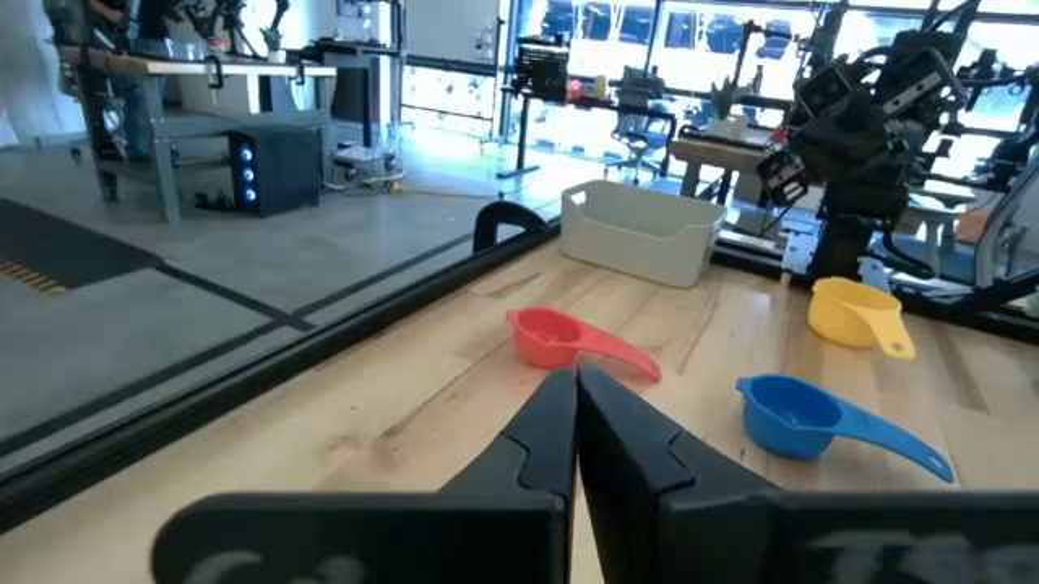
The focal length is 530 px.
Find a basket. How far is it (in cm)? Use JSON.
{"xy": [640, 240], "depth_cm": 63.6}
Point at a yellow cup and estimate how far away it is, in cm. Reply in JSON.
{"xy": [853, 310], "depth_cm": 51.1}
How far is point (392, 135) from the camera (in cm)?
472.5
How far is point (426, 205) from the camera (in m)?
4.03
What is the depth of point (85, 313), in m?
2.12
